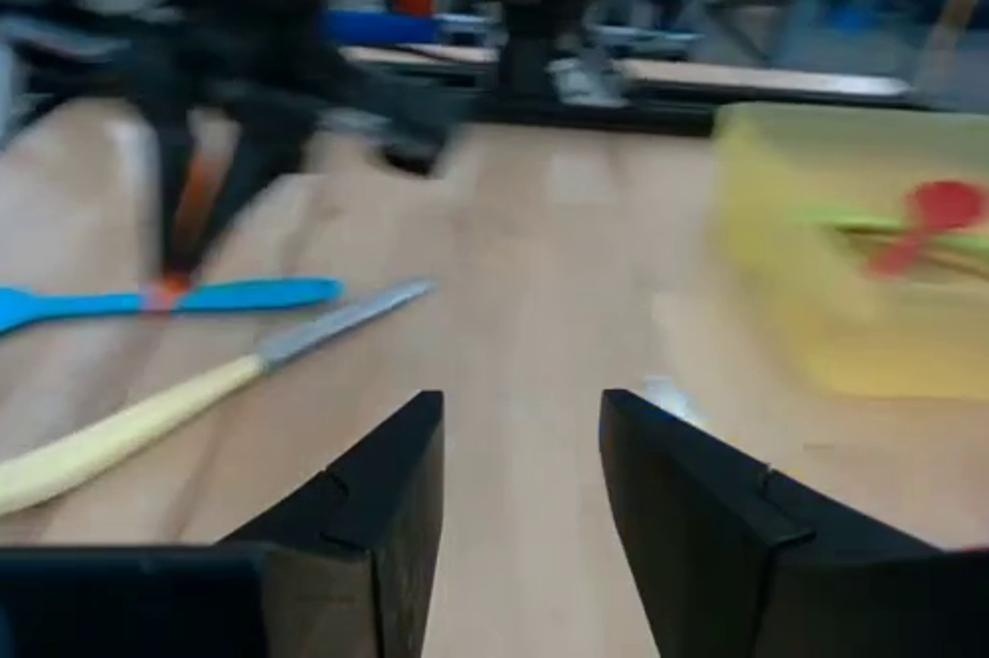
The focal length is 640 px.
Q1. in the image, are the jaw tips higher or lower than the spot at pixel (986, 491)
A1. Higher

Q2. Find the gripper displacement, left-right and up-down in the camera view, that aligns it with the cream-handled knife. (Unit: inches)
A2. 6.4 left; 3.1 down

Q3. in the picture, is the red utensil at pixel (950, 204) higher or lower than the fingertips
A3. Higher

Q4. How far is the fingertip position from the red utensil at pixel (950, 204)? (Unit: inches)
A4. 15.6

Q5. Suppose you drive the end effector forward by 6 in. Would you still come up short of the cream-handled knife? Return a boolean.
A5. False

